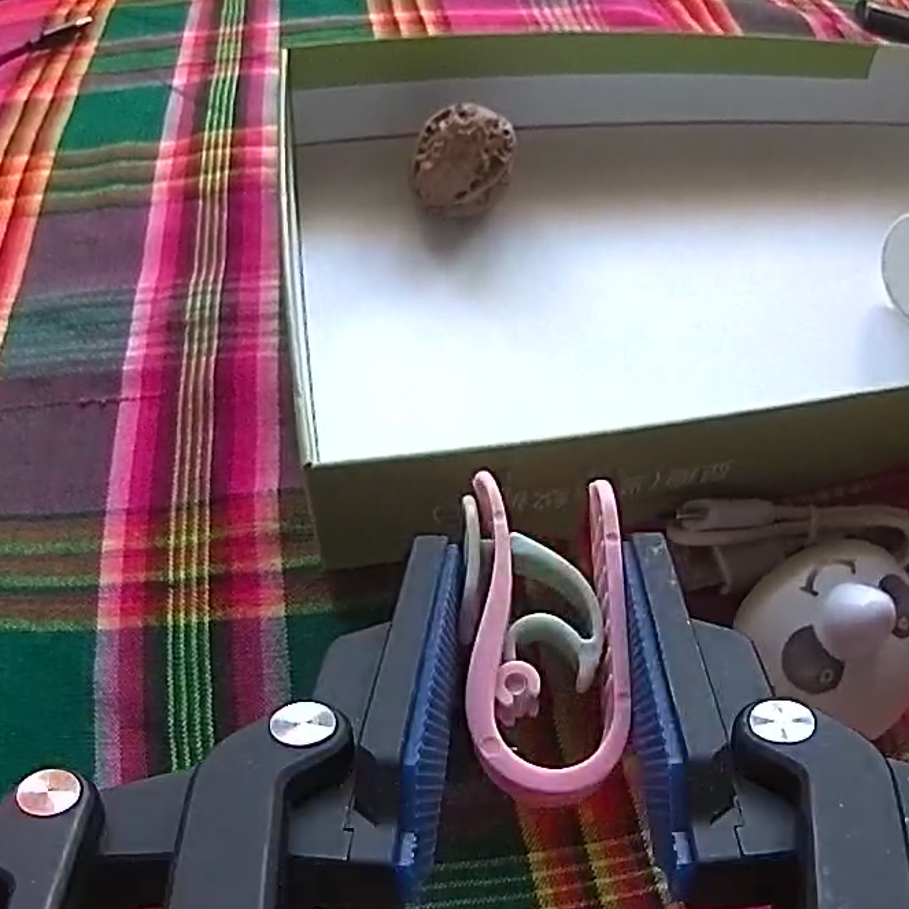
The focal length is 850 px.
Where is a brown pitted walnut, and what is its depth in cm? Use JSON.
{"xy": [462, 158], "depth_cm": 21.4}
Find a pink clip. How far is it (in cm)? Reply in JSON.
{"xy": [501, 684], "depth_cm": 10.6}
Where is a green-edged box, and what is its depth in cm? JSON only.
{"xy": [668, 313], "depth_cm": 21.6}
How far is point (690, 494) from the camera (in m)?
0.17
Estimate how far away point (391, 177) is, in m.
0.24
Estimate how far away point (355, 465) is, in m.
0.13
